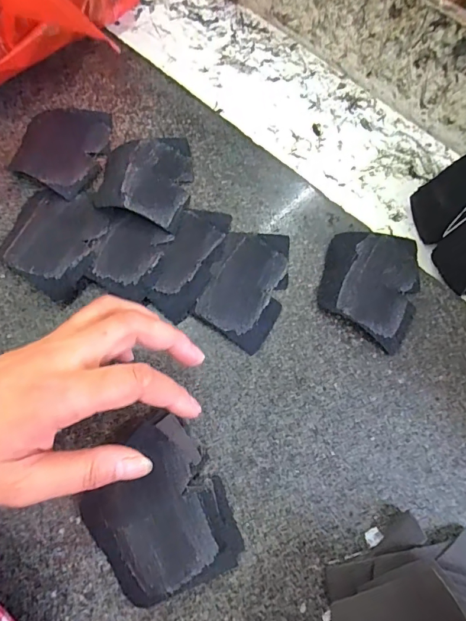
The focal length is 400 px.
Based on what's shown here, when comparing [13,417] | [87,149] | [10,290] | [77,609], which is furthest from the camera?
[87,149]

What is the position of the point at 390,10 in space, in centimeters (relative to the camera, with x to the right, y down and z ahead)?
(14.2, -27.1, 36.2)

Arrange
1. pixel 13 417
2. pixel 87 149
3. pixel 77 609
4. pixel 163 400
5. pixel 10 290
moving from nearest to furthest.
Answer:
pixel 13 417
pixel 163 400
pixel 77 609
pixel 10 290
pixel 87 149

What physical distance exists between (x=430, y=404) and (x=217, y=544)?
179 millimetres

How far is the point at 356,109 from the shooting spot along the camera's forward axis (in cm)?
41.5

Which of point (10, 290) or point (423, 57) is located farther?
point (423, 57)

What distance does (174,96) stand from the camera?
38.1 cm

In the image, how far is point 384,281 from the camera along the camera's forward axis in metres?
0.316

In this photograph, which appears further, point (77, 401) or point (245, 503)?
point (245, 503)

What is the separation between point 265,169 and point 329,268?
11.0 cm

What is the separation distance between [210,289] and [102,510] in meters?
0.165

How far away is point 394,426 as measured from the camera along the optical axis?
289 mm

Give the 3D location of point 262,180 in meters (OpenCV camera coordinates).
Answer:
(0.026, -0.116, 0.354)

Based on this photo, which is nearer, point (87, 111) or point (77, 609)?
point (77, 609)

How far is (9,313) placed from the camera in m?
0.303

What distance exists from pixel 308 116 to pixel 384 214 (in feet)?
0.430

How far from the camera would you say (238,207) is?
343 mm

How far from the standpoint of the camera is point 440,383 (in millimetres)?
301

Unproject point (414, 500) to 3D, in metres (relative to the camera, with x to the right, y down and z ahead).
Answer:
(0.124, 0.129, 0.273)

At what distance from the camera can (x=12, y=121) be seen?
362 mm

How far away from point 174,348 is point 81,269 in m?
0.117

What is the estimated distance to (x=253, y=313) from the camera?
0.306 metres

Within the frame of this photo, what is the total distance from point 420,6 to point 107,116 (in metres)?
0.289
